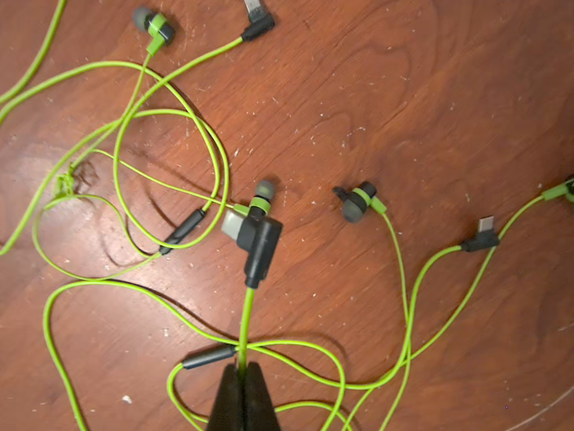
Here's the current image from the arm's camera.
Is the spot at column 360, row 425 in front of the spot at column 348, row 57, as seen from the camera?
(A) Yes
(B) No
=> B
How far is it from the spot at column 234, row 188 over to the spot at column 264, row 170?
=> 2.0 centimetres.
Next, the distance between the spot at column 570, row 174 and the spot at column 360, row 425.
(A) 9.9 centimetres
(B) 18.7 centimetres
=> B
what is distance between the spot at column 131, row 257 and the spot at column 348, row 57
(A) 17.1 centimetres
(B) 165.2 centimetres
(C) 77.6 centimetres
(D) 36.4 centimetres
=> A
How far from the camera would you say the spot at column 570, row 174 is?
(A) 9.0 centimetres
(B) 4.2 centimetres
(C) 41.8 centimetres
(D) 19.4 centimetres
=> D
